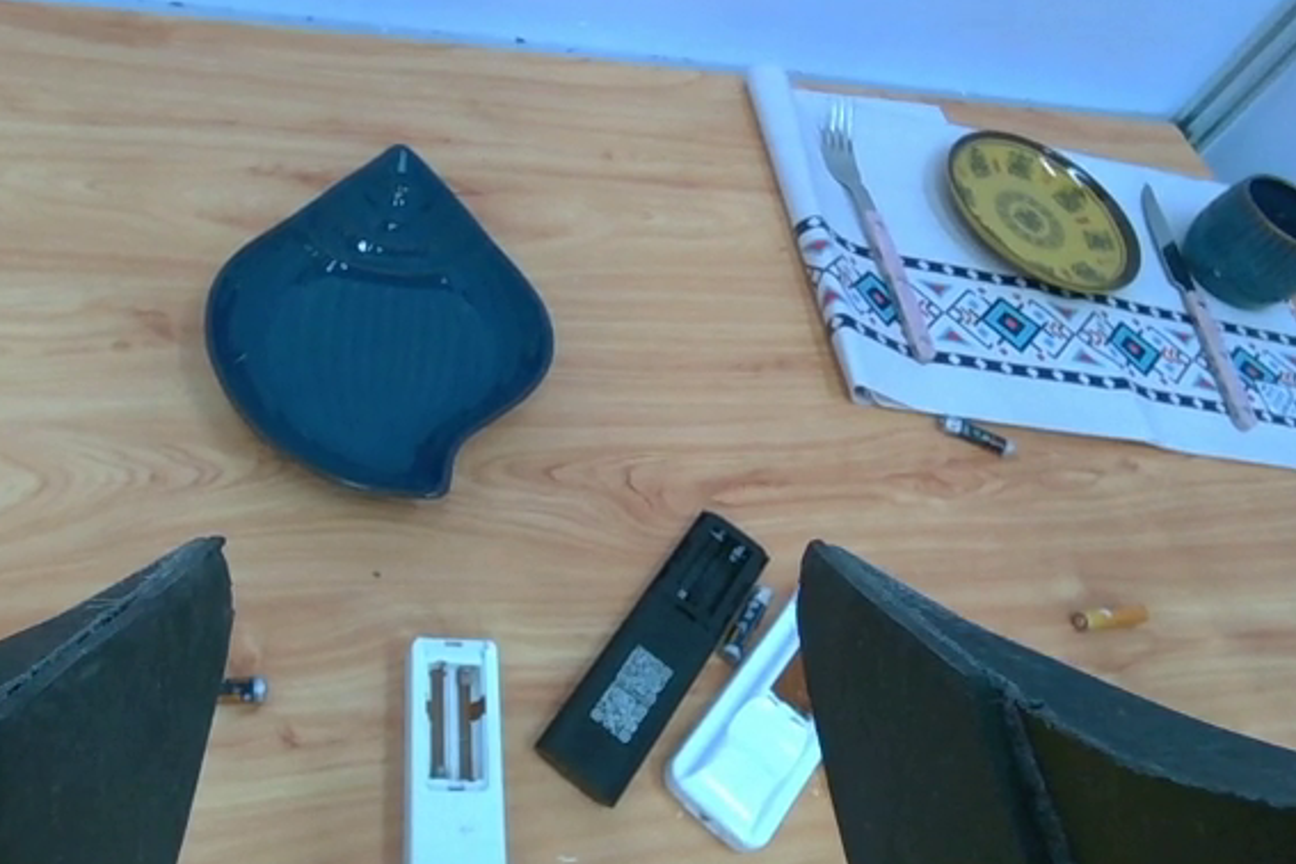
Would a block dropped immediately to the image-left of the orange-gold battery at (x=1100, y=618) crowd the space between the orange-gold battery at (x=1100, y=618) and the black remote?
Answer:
yes
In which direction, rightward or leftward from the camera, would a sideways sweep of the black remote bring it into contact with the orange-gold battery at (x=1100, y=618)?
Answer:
rightward
